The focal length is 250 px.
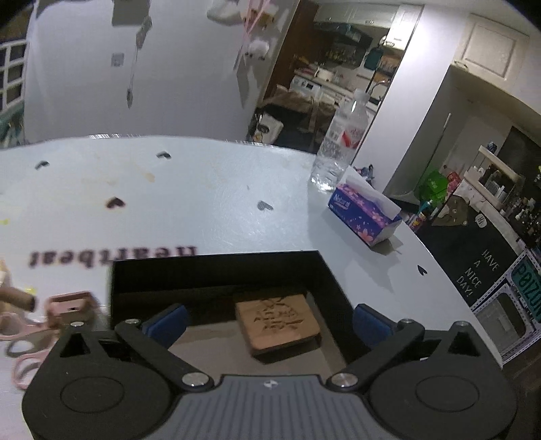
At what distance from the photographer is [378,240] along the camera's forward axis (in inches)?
16.56

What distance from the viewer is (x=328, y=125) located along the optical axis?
1.13m

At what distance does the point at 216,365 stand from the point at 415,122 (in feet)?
5.96

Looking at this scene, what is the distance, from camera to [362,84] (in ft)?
7.39

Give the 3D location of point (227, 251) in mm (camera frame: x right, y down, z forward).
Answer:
(-53, 6, 315)

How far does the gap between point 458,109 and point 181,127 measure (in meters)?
1.88

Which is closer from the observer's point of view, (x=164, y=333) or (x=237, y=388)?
(x=237, y=388)

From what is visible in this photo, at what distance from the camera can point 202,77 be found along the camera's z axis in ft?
2.87

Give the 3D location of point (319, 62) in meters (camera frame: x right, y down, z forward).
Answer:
(0.659, -2.476, 2.675)

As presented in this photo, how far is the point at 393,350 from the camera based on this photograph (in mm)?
71

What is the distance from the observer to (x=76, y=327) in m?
0.07

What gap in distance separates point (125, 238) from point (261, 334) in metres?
0.20

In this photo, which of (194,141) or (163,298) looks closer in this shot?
(163,298)

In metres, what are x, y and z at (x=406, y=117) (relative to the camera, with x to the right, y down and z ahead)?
(0.959, -0.911, 1.418)

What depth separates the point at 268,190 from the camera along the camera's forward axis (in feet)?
1.49

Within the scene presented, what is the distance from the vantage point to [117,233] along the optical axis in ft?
0.91

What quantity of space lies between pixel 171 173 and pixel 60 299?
0.985ft

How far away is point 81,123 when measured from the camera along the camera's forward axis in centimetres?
78.1

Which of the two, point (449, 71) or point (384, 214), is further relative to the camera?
point (449, 71)

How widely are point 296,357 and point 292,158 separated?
0.50 meters

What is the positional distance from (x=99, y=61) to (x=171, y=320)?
1.15 meters

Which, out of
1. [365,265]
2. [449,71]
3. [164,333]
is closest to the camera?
[164,333]

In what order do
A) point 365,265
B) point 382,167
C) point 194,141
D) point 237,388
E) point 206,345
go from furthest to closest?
point 382,167, point 194,141, point 365,265, point 206,345, point 237,388
